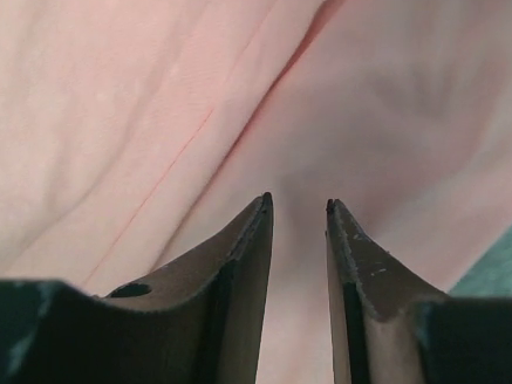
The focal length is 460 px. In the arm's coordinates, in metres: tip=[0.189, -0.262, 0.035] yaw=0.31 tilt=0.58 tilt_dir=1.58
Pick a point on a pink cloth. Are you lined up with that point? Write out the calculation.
Pink cloth: at (179, 45)
Going straight down, the gripper lands at: (289, 180)
Gap right in the picture ≈ -0.035 m
Gap up in the picture ≈ 0.050 m
Picture right, in the arm's axes = (cos(yaw), sin(yaw)) = (cos(0.31), sin(0.31)) = (0.952, 0.305)
Picture up, in the arm's axes = (-sin(yaw), cos(yaw)) = (-0.305, 0.952)
Move = gap right · picture right + gap up · picture up = -0.035 · (0.952, 0.305) + 0.050 · (-0.305, 0.952) = (-0.049, 0.037) m
Goal = tip + move = (0.189, -0.262) + (-0.049, 0.037) = (0.140, -0.225) m
Distance to move = √((-0.049)² + 0.037²) = 0.061 m
Lined up (within 0.02 m)? 0.061 ≥ 0.02, so no
